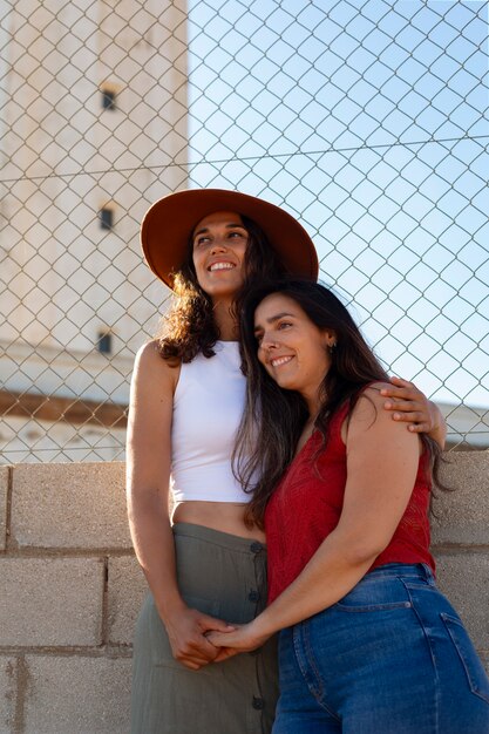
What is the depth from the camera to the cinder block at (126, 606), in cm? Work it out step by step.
Edges: (126, 555), (126, 645)
Physical span across the line of sight ≈ 30.0 cm
Span in pixels = 645 − 555 = 90 px
Focal length ≈ 1050 px
Distance from the camera = focal length × physical span / span in pixels = 1050 × 30.0 / 90 = 350.0 cm
